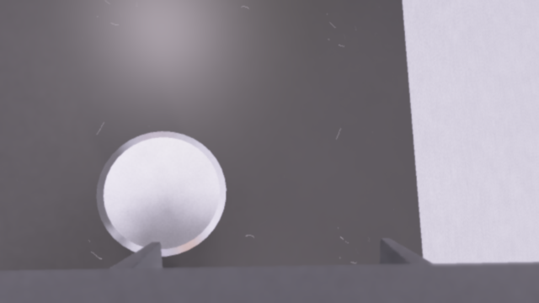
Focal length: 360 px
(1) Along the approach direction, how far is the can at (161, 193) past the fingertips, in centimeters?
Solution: around 7.6 centimeters
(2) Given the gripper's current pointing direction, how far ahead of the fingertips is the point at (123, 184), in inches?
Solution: around 2.8 inches
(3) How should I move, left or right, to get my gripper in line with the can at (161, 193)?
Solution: left
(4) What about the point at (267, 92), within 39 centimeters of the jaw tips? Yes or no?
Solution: yes
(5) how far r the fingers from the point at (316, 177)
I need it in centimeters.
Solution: around 23.5 centimeters
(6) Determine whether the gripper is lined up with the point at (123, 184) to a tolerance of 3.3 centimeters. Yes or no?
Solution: no
